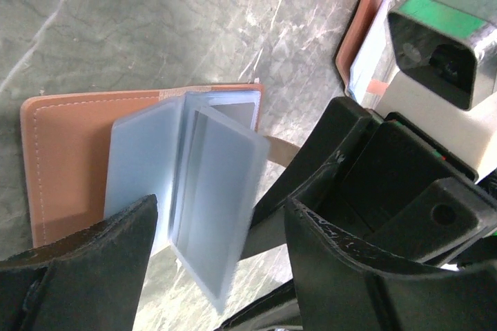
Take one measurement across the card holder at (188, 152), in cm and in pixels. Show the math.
True size: about 6.5 cm
Edges: (108, 167), (253, 205)
Apparent size = sqrt((253 - 108)^2 + (205 - 167)^2) = 150 px
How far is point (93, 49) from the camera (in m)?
0.116
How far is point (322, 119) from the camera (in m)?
0.159
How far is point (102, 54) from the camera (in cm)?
11.9
